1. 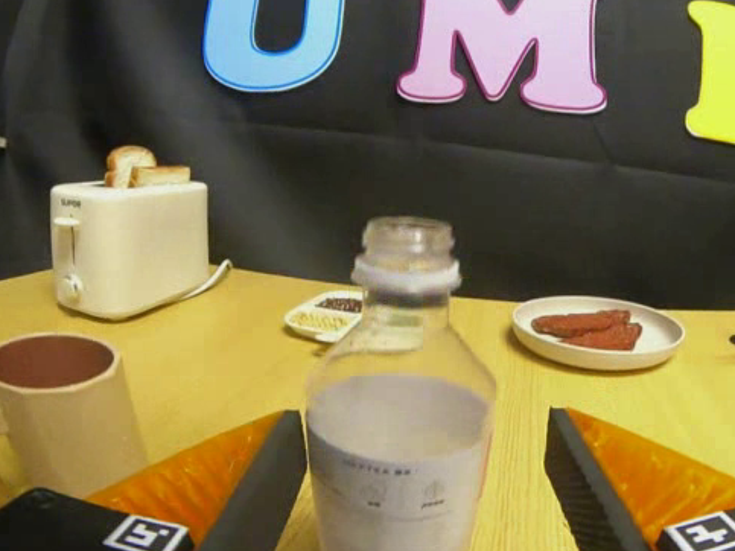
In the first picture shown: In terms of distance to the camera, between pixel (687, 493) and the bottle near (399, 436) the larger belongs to the bottle near (399, 436).
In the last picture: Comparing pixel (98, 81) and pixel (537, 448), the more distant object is pixel (98, 81).
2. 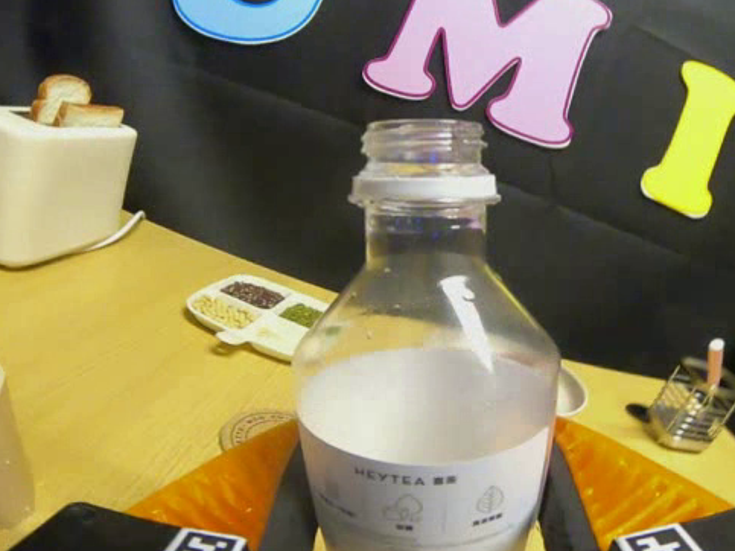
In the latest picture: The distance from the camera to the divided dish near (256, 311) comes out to 18.8 inches.
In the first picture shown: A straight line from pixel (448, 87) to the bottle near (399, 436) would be 28.0 inches long.
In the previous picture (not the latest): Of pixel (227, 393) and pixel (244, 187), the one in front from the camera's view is pixel (227, 393).
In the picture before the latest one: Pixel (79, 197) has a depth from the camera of 18.3 inches.
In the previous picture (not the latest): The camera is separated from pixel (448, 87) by 28.2 inches.
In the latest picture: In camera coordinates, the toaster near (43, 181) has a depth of 16.3 inches.
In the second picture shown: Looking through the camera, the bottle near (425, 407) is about 3.7 inches away.
